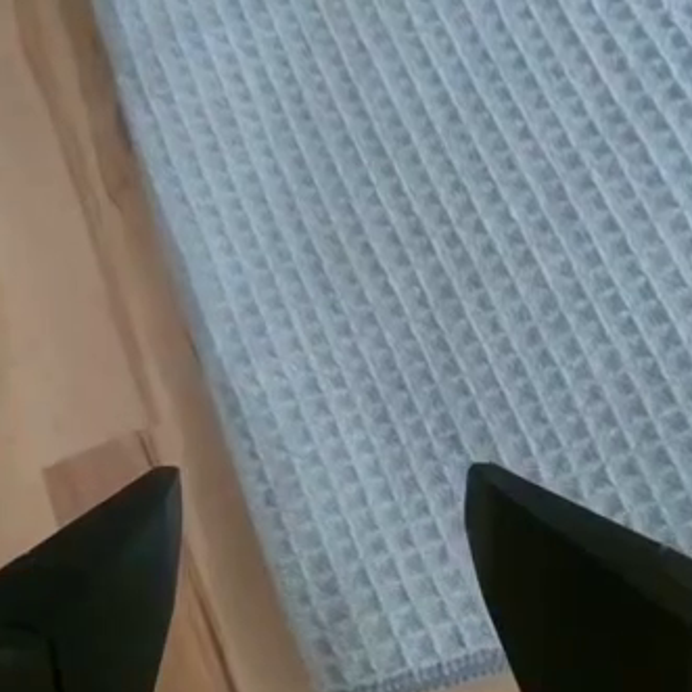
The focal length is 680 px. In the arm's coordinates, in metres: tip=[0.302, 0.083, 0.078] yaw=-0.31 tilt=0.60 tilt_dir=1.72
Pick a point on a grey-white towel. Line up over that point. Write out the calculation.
Grey-white towel: at (529, 293)
Spot straight below the gripper: (390, 494)
Offset right in the image ≈ 0.040 m
Offset up in the image ≈ 0.055 m
Image right, in the arm's axes = (cos(yaw), sin(yaw)) = (cos(-0.31), sin(-0.31)) = (0.952, -0.305)
Image up, in the arm's axes = (-sin(yaw), cos(yaw)) = (0.305, 0.952)
Move = offset right * image right + offset up * image up = 0.040 * (0.952, -0.305) + 0.055 * (0.305, 0.952) = (0.055, 0.040) m
Target = tip + move = (0.302, 0.083) + (0.055, 0.040) = (0.357, 0.123) m
Length of the move = sqrt(0.055^2 + 0.040^2) = 0.068 m
Lined up before moving (within 0.02 m)? 0.068 >= 0.02, so no
